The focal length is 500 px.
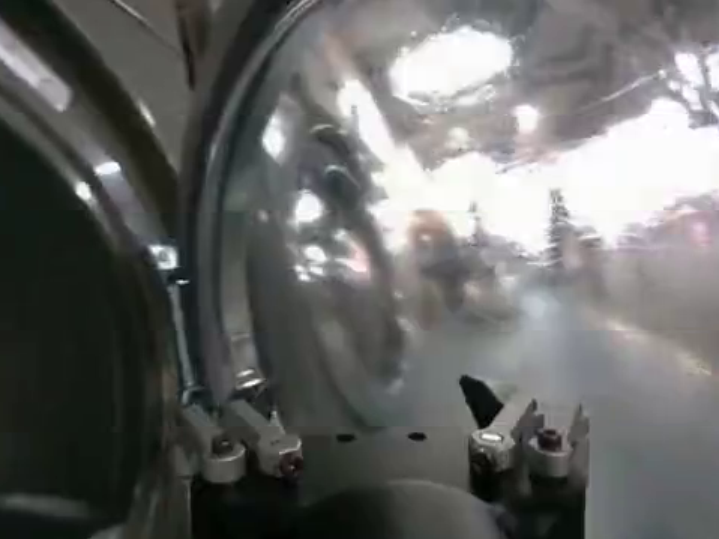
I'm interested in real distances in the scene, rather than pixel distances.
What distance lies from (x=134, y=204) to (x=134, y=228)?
0.070 ft

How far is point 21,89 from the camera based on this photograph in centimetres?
35.7

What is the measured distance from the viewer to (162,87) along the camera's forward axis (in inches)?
18.82

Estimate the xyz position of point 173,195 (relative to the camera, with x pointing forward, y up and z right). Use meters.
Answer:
(0.475, 0.071, -0.180)

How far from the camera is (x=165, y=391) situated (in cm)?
46.0

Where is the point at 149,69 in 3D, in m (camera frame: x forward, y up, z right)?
(0.464, 0.188, -0.198)

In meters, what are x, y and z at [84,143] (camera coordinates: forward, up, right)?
(0.401, 0.103, -0.225)

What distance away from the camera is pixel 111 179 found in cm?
42.3

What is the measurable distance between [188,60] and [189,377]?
33.7 centimetres

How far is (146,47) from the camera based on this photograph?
0.468 metres

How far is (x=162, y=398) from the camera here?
45.7 cm

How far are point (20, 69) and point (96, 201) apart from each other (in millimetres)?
109

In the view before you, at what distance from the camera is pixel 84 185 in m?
0.406

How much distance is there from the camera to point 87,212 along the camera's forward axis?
16.35 inches

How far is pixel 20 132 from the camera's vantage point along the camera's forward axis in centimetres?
36.5

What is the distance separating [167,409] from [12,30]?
326 millimetres
